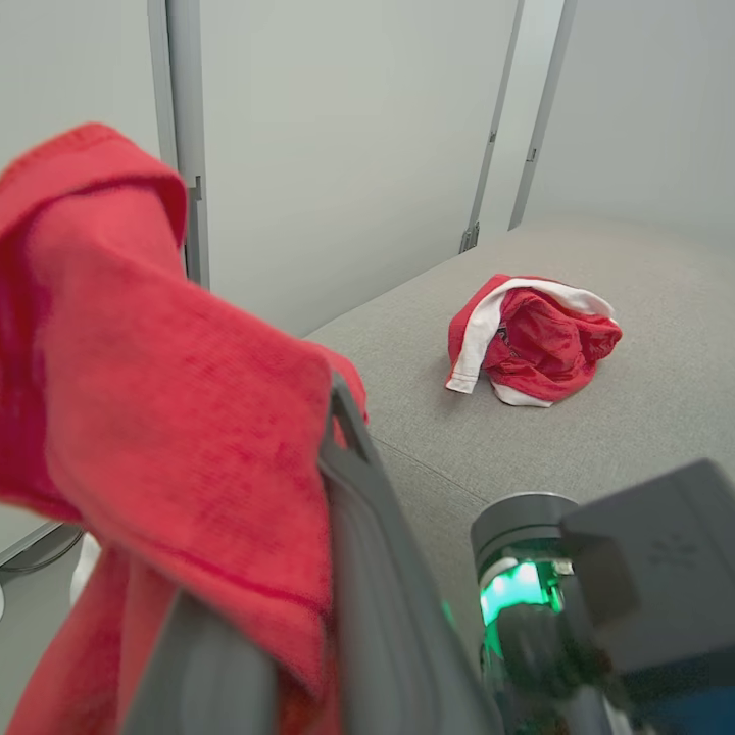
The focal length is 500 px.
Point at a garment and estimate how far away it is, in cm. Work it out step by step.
Location: (532, 342)
Opposite edges: (517, 406), (547, 280)
Size in the image = √((547 - 517)² + (406 - 280)²) = 130 px
Physical size ≈ 12.6 cm
Depth = focal length · physical size / size in the image = 500 · 12.6 / 130 = 48.5 cm
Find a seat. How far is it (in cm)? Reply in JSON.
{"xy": [685, 430], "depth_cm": 47.1}
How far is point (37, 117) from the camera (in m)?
0.504
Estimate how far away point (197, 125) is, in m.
0.662
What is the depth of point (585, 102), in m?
1.217
